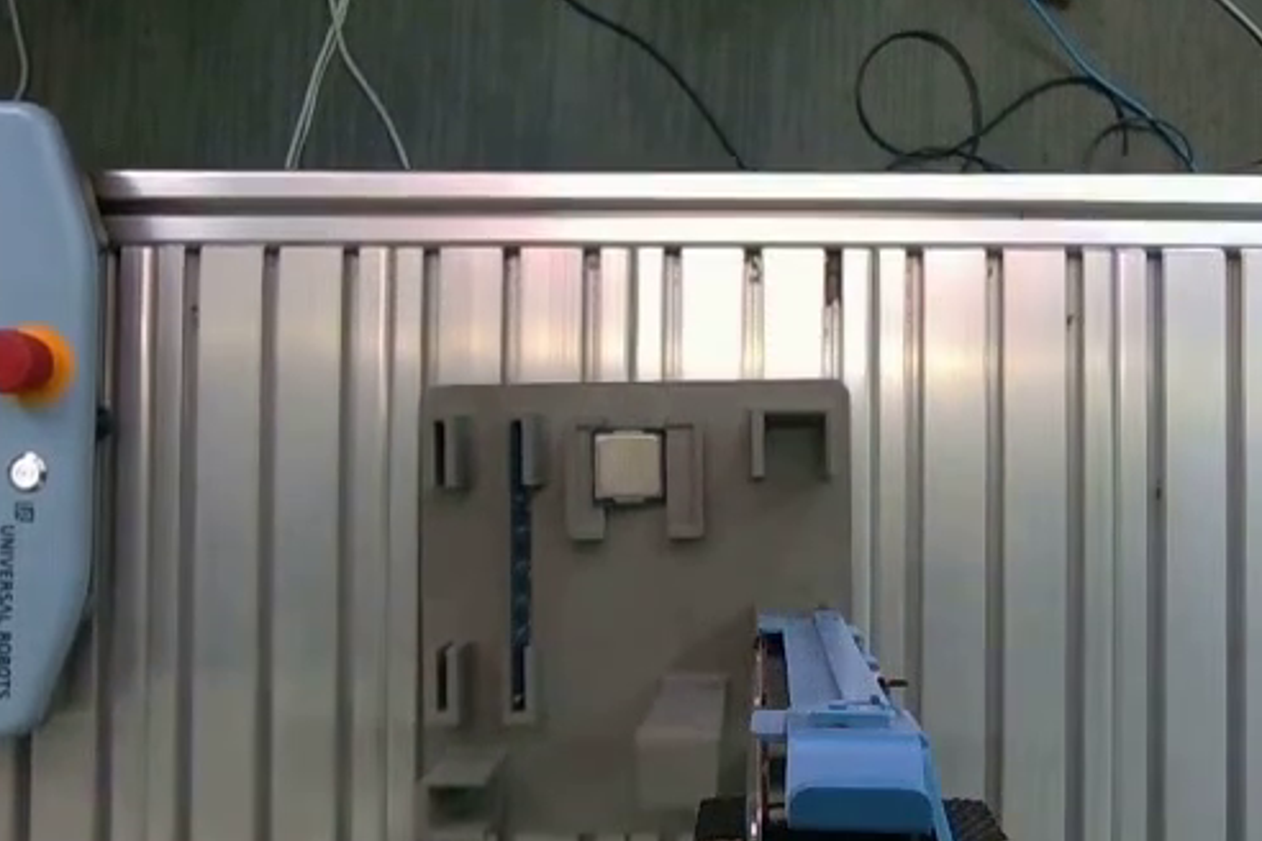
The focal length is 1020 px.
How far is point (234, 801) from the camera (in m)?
0.497
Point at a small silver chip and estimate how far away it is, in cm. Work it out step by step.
Position in the image: (627, 455)
Edges: (628, 432), (628, 501)
Apparent size = 501 - 432 = 69 px
Physical size ~ 3.3 cm
Distance = focal length * physical size / apparent size = 1020 * 3.3 / 69 = 48.8 cm
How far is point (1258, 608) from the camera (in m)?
0.503
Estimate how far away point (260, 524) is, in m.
0.501
